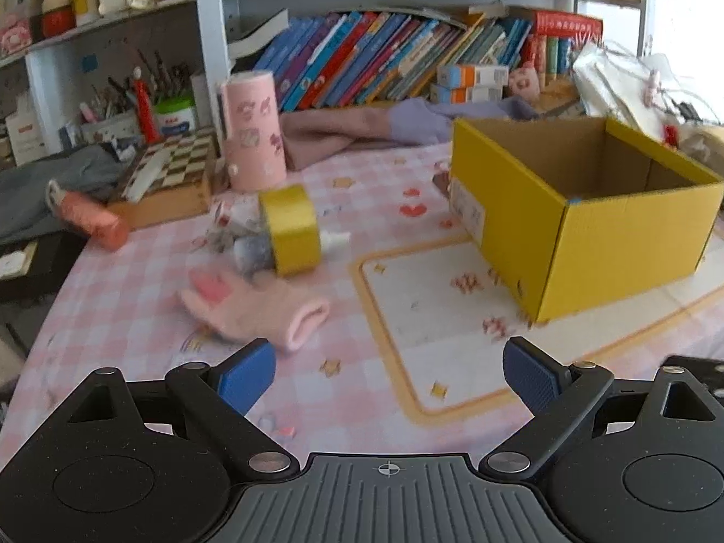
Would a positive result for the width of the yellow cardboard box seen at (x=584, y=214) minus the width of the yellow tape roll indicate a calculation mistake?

no

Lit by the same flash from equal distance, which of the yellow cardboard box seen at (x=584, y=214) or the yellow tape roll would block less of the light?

the yellow tape roll

